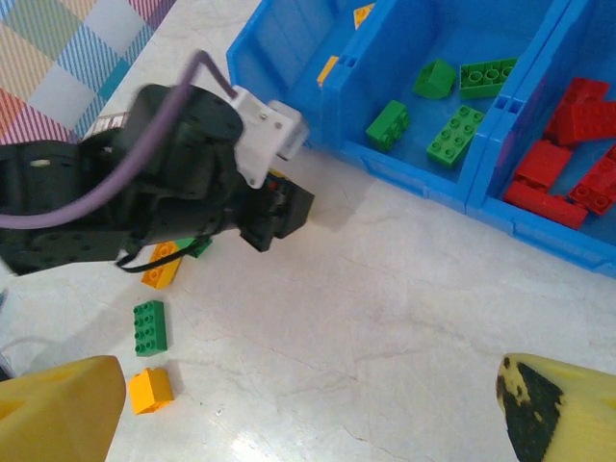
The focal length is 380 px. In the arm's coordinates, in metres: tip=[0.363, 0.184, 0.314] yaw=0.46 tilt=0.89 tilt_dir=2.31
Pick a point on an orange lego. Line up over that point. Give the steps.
Orange lego: at (150, 392)
Spot straight below the gripper: (412, 380)
Gap right in the picture: about -0.284 m
Gap up in the picture: about -0.009 m
Picture right, in the arm's axes = (cos(yaw), sin(yaw)) = (cos(0.46), sin(0.46)) = (0.896, 0.444)
Picture up, in the arm's axes = (-sin(yaw), cos(yaw)) = (-0.444, 0.896)
Move = gap right * picture right + gap up * picture up = -0.284 * (0.896, 0.444) + (-0.009) * (-0.444, 0.896) = (-0.250, -0.134) m
New position = tip + move = (0.363, 0.184) + (-0.250, -0.134) = (0.113, 0.050) m
Length of the move = sqrt((-0.250)^2 + (-0.134)^2) = 0.284 m
Lined up before the move (within 0.02 m)? 0.284 >= 0.02, so no
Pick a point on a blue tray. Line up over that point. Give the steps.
Blue tray: at (580, 48)
Spot straight below the gripper: (412, 380)
Gap right in the picture: about 0.196 m
Gap up in the picture: about 0.295 m
Picture right, in the arm's axes = (cos(yaw), sin(yaw)) = (cos(0.46), sin(0.46)) = (0.896, 0.444)
Picture up, in the arm's axes = (-sin(yaw), cos(yaw)) = (-0.444, 0.896)
Move = gap right * picture right + gap up * picture up = 0.196 * (0.896, 0.444) + 0.295 * (-0.444, 0.896) = (0.045, 0.351) m
New position = tip + move = (0.363, 0.184) + (0.045, 0.351) = (0.408, 0.535) m
Length of the move = sqrt(0.045^2 + 0.351^2) = 0.354 m
Lined up before the move (within 0.02 m)? 0.354 >= 0.02, so no
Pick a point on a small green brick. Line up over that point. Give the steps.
Small green brick: at (448, 149)
Spot straight below the gripper: (412, 380)
Gap right in the picture: about 0.064 m
Gap up in the picture: about 0.223 m
Picture right, in the arm's axes = (cos(yaw), sin(yaw)) = (cos(0.46), sin(0.46)) = (0.896, 0.444)
Picture up, in the arm's axes = (-sin(yaw), cos(yaw)) = (-0.444, 0.896)
Move = gap right * picture right + gap up * picture up = 0.064 * (0.896, 0.444) + 0.223 * (-0.444, 0.896) = (-0.042, 0.228) m
New position = tip + move = (0.363, 0.184) + (-0.042, 0.228) = (0.321, 0.412) m
Length of the move = sqrt((-0.042)^2 + 0.228^2) = 0.232 m
Lined up before the move (within 0.02 m)? 0.232 >= 0.02, so no
